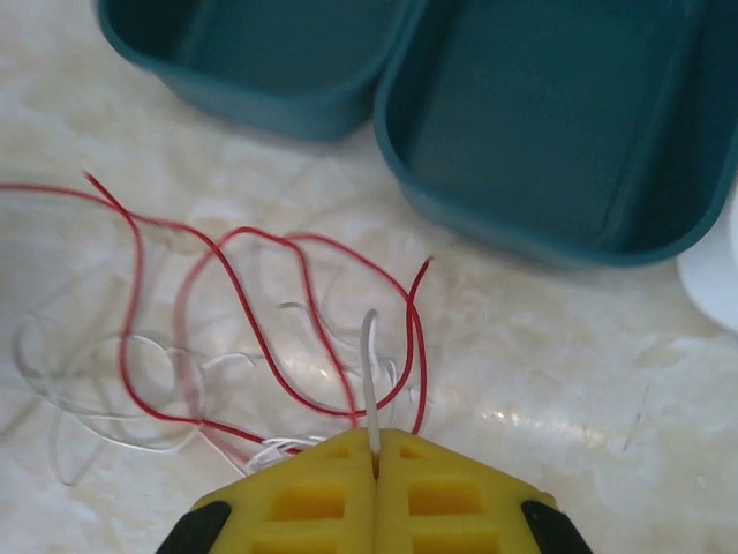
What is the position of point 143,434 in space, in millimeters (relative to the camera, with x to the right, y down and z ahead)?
(-127, 86, 254)

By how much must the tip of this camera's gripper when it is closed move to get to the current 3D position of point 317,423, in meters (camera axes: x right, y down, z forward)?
(-0.029, 0.043, 0.158)

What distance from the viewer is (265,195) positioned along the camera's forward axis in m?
0.279

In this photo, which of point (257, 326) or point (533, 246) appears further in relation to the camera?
point (257, 326)

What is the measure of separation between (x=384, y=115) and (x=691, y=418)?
226mm

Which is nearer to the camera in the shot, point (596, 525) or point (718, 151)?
point (718, 151)

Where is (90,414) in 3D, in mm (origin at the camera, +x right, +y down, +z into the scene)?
(-160, 76, 257)

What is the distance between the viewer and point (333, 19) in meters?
0.296

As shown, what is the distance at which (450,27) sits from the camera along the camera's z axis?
0.918ft

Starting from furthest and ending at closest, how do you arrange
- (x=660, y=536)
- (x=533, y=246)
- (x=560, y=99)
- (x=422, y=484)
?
(x=560, y=99) → (x=660, y=536) → (x=533, y=246) → (x=422, y=484)

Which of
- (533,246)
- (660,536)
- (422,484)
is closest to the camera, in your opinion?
(422,484)

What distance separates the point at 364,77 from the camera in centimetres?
21.6

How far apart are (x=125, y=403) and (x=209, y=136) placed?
0.169 m

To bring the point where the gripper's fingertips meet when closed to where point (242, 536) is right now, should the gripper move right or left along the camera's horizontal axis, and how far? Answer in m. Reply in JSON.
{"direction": "left", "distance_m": 0.017}

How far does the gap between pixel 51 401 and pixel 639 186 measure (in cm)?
36.3

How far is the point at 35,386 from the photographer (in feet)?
0.861

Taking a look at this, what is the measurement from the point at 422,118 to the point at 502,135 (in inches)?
1.94

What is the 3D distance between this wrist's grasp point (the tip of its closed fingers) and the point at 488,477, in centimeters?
3.0

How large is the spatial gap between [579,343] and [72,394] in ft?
0.956

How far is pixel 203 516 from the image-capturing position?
0.060m

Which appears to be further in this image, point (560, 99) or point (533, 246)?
point (560, 99)

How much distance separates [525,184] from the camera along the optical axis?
26.8 centimetres

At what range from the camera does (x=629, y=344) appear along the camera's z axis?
0.821ft

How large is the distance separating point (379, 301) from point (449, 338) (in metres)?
0.044

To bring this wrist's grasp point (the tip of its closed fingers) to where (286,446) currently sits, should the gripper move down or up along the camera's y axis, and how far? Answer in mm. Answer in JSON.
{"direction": "down", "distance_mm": 54}

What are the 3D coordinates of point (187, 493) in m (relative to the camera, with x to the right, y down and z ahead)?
(-0.100, 0.116, 0.246)

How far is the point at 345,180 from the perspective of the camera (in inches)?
10.93
